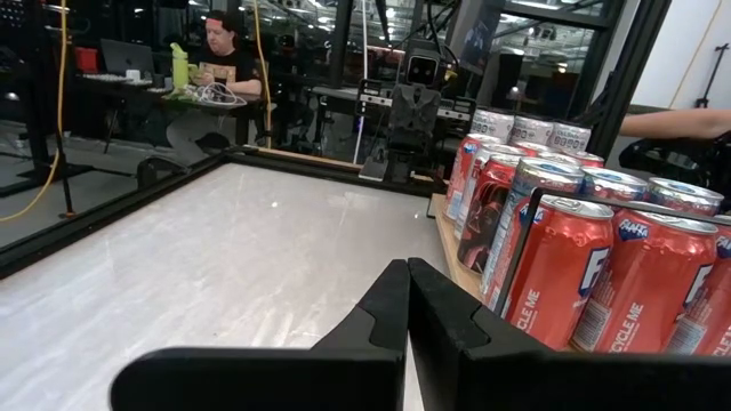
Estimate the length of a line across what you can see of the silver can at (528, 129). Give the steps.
Physical span ≈ 5.6 cm
Endpoints: (512, 128), (552, 131)
Span in pixels = √((552 − 512)² + (131 − 128)²) = 40 px
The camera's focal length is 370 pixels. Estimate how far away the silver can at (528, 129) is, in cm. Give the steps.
Distance from the camera = focal length × physical span / span in pixels = 370 × 5.6 / 40 = 51.8 cm
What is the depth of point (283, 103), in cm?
318.4
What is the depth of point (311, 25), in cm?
319.5
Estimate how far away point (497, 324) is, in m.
0.066
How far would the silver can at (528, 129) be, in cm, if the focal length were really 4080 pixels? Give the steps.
Distance from the camera = focal length × physical span / span in pixels = 4080 × 5.6 / 40 = 571.2 cm
